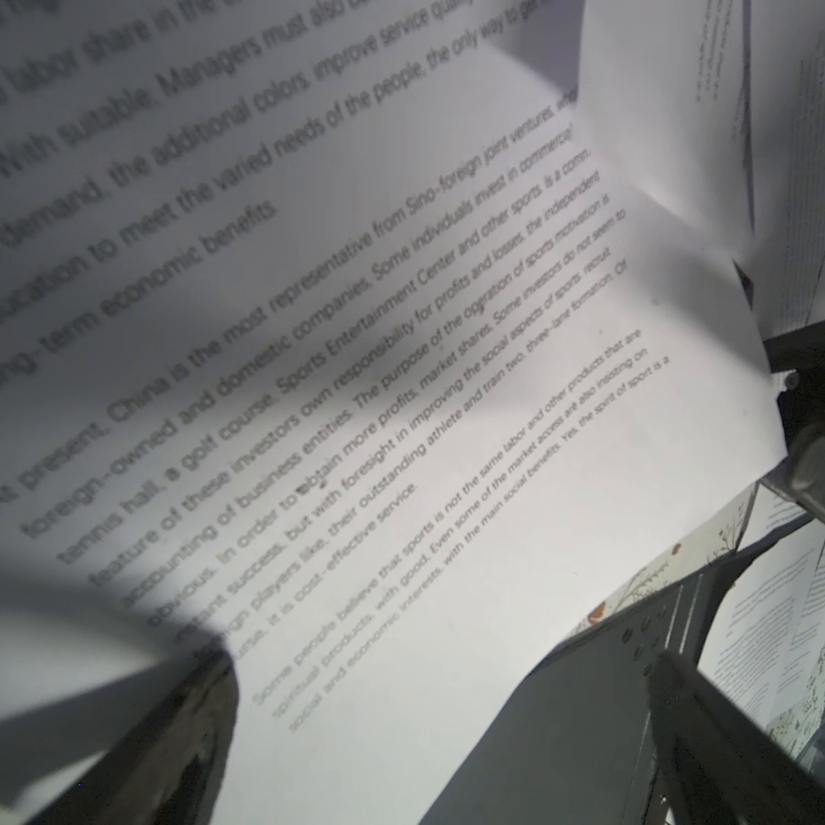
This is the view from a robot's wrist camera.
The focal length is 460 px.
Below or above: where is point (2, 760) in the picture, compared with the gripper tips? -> below
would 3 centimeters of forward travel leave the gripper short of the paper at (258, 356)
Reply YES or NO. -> NO
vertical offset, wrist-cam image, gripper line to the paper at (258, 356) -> up: 5.9 centimeters
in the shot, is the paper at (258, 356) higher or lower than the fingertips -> higher
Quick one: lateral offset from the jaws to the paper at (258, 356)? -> left: 3.2 centimeters
